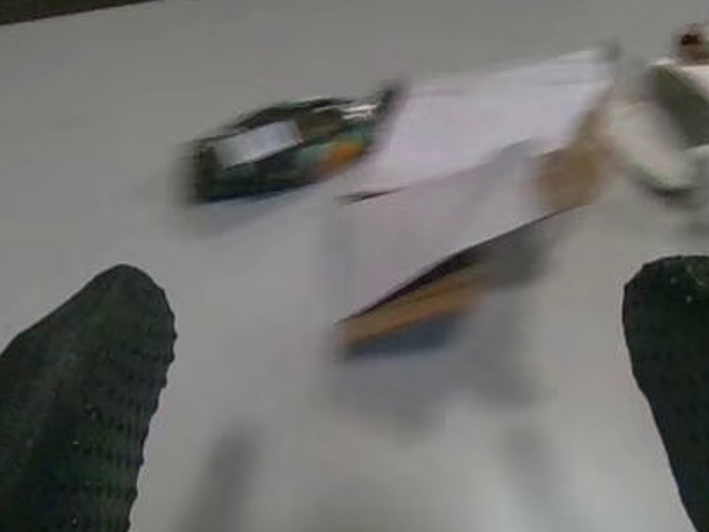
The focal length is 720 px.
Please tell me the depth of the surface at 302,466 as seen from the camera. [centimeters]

19.1 cm

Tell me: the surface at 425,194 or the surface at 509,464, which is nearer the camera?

The surface at 509,464

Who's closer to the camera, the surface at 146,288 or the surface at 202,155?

The surface at 146,288

